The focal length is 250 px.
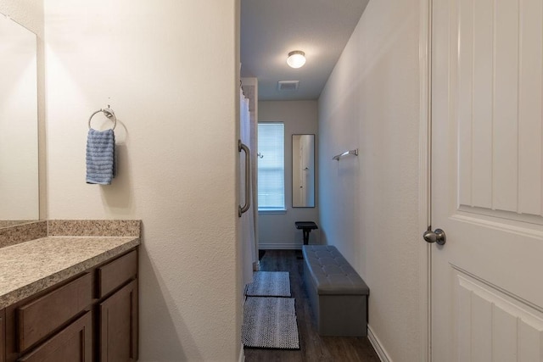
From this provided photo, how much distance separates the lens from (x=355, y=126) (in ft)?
7.25

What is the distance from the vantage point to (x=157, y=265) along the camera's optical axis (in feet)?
4.47

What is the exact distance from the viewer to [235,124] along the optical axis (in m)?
1.36

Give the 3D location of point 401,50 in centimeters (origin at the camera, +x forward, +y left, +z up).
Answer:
(138, -72, 72)

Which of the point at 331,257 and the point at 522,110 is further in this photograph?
the point at 331,257

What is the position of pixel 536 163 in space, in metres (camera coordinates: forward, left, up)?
(0.69, -0.72, 0.05)

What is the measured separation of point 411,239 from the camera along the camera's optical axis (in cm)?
130

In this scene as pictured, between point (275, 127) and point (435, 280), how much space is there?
352cm

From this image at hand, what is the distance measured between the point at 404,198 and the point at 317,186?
2890mm

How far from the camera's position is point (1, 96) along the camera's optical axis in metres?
1.19

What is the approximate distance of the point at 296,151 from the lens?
14.0ft

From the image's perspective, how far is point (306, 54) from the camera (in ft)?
8.90

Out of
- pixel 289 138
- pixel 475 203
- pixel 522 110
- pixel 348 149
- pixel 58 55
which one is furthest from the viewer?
pixel 289 138

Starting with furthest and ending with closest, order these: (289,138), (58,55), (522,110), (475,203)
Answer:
(289,138) → (58,55) → (475,203) → (522,110)

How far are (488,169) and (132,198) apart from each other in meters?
1.56

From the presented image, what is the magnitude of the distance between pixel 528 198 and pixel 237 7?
1514 mm

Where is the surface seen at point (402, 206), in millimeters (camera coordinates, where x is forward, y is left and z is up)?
(1386, -721, -140)

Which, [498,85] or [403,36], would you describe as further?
[403,36]

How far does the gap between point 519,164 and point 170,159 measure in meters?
1.41

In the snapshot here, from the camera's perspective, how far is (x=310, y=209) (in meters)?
4.27

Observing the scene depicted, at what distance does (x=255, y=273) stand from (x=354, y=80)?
2447mm

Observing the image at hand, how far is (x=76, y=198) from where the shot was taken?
1.37 metres
